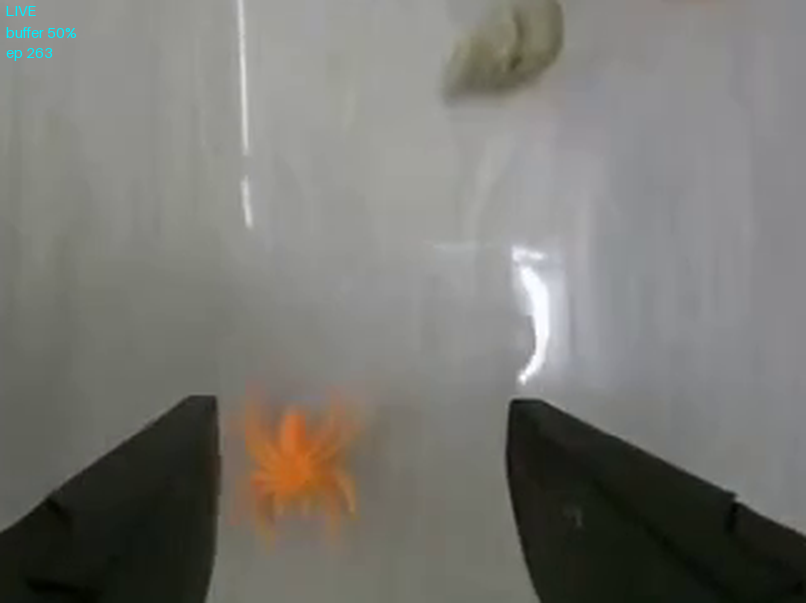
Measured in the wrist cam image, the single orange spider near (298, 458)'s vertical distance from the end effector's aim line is 3.0 cm down.
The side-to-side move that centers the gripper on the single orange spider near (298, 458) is 0.9 cm to the left.
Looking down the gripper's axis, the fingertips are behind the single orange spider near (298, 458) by 4.3 cm.
